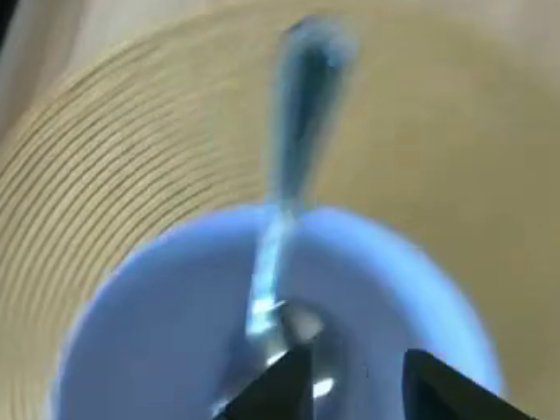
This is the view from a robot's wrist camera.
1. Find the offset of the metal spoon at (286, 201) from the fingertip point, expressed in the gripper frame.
Left: 0.9 inches, then up: 0.8 inches, then forward: 3.2 inches.
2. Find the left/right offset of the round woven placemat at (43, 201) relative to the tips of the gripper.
Left: 5.6 inches.
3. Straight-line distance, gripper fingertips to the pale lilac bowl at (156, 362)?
Around 4.5 inches.
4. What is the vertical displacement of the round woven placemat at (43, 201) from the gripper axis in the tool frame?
Up: 0.3 inches.
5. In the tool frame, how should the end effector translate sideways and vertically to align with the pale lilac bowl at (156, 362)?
Left: 2.9 inches, then down: 1.6 inches.
